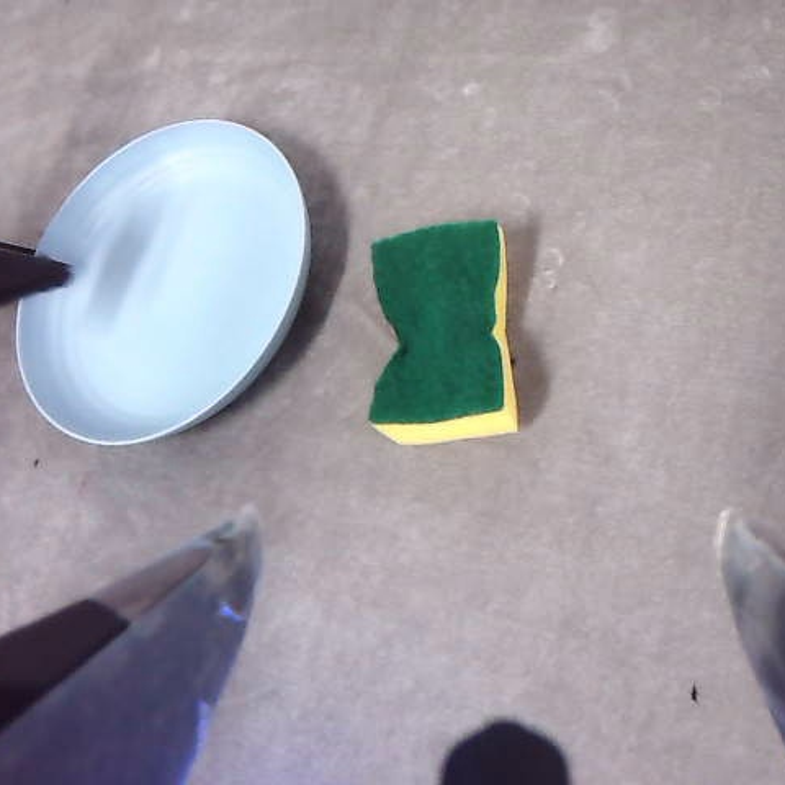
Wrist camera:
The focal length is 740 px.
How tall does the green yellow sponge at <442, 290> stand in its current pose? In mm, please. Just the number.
38

